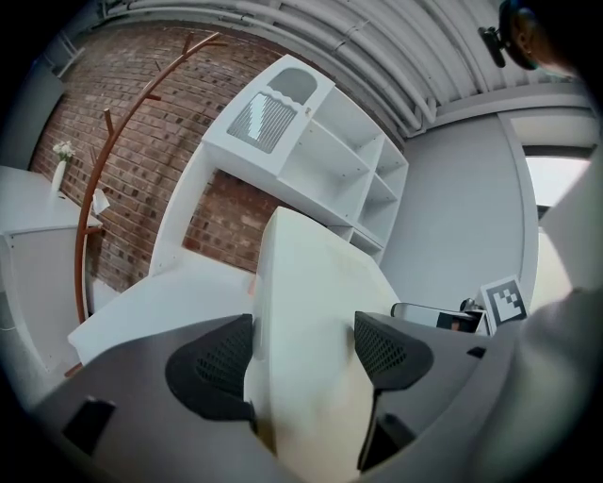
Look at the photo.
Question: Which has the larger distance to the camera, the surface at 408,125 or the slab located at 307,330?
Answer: The surface at 408,125 sits farther back.

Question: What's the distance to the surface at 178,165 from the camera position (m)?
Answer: 0.562 meters from the camera.

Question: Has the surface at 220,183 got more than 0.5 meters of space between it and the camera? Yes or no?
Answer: yes

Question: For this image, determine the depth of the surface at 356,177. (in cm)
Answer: The depth is 73.9 centimeters.

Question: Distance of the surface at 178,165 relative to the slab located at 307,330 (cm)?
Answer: Somewhere around 94.5 centimeters.

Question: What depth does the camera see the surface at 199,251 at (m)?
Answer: Around 0.666 meters.

